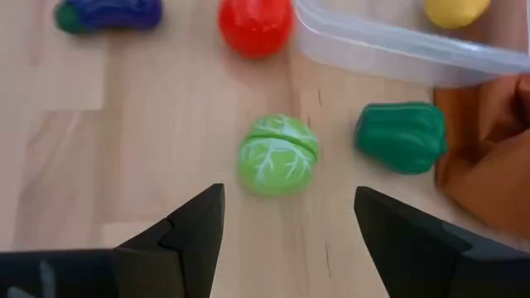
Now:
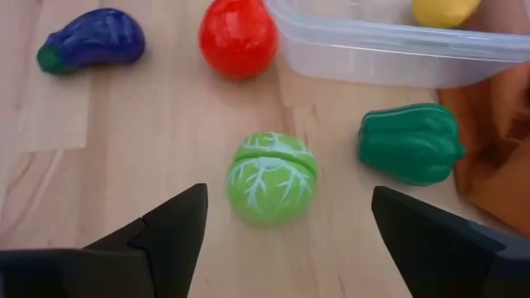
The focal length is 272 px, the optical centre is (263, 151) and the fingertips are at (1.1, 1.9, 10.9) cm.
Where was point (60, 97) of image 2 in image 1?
[77, 57]
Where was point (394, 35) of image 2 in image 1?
[403, 39]
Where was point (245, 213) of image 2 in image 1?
[254, 186]
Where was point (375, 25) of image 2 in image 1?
[387, 28]
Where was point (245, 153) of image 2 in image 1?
[257, 133]
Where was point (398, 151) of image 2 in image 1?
[391, 144]
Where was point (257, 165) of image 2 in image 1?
[267, 146]
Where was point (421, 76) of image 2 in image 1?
[421, 75]
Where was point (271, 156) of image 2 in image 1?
[281, 138]
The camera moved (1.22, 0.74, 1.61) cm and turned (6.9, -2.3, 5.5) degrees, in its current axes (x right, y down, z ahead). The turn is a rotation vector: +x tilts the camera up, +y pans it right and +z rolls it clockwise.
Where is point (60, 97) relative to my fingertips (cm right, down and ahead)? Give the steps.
Same point in image 1: (77, 57)
Lens distortion: small
With the camera's turn undone = (77, 57) rotated by (-6.9, 2.3, -5.5) degrees = (92, 111)
Parallax in x = 92 - 60 = 32 px
Pixels from centre = 92 - 263 = -171 px
Depth = (focal length * move right - pixels from centre * move ahead) / parallax = (272 * 1.22 - (-171) * 1.61) / 32 = (331.84 - (-275.31)) / 32 = 607.15 / 32 = 19.0 cm
Right of the camera: about -14.3 cm
Down from the camera: about -3.9 cm
From the fingertips = (right, down, depth) - fingertips = (-14.3, -3.9, 19.0) - (1.1, 1.9, 10.9) = (-15.4, -5.8, 8.1) cm
Between the fingers? no
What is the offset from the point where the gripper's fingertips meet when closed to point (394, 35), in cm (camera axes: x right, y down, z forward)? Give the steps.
Same point in image 1: (403, 39)
Lens distortion: small
With the camera's turn undone = (403, 39) rotated by (-6.9, 2.3, -5.5) degrees = (401, 61)
Parallax in y = 61 - 35 = 26 px
Pixels from centre = 61 - 151 = -90 px
Depth = (focal length * move down - pixels from centre * move ahead) / parallax = (272 * 0.74 - (-90) * 1.61) / 26 = (201.28 - (-144.9)) / 26 = 346.18 / 26 = 13.3 cm
Right of the camera: about 6.5 cm
Down from the camera: about -5.8 cm
From the fingertips = (right, down, depth) - fingertips = (6.5, -5.8, 13.3) - (1.1, 1.9, 10.9) = (5.4, -7.7, 2.4) cm
Between the fingers? no
